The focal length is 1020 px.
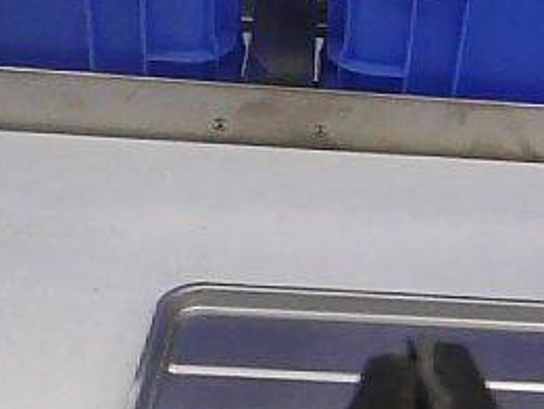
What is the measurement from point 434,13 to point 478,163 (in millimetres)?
92

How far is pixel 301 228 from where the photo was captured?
0.514m

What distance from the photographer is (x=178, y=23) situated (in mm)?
571

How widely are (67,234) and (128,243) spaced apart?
0.029m

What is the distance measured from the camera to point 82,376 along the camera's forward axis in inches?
16.35

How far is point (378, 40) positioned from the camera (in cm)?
57.0

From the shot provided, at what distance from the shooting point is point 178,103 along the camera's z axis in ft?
1.932

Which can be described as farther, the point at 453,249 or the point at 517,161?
the point at 517,161

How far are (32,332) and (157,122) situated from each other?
189 mm

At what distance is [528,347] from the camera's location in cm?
43.1

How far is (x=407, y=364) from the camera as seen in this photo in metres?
0.109

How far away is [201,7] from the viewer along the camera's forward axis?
0.564 m

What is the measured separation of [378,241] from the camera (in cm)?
50.6

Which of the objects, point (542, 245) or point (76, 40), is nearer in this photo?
point (542, 245)

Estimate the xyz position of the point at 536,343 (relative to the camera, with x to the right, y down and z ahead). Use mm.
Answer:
(113, 60, 433)

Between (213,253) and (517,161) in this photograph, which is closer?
(213,253)

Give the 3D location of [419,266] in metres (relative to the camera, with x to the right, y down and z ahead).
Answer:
(0.071, 0.030, 0.489)

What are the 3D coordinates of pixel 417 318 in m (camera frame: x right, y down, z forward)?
(0.063, 0.050, 0.446)

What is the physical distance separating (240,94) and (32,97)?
0.378 ft

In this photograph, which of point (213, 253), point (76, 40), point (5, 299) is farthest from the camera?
point (76, 40)

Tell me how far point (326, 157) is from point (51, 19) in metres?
0.167

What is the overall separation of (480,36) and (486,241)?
0.406ft

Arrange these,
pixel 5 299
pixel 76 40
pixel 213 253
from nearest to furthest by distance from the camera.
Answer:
pixel 5 299, pixel 213 253, pixel 76 40
